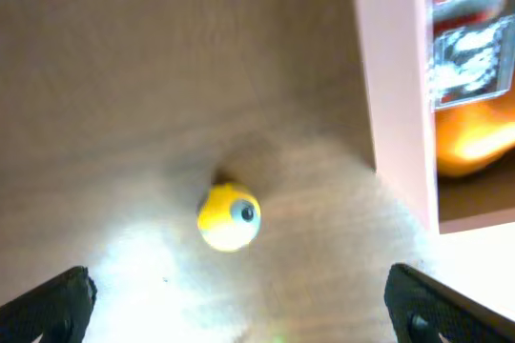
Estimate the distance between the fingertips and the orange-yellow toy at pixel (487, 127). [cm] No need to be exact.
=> That's about 21 centimetres.
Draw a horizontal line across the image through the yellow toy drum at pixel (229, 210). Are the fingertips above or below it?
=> In the image, the fingertips are below the yellow toy drum at pixel (229, 210).
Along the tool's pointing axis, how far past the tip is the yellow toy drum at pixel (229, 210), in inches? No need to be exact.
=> Around 6 inches forward.
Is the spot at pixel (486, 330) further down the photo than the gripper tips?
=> Yes.
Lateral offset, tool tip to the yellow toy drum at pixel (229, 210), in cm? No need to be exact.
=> Looks like 1 centimetre to the left.
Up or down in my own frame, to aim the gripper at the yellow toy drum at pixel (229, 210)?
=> Move down.
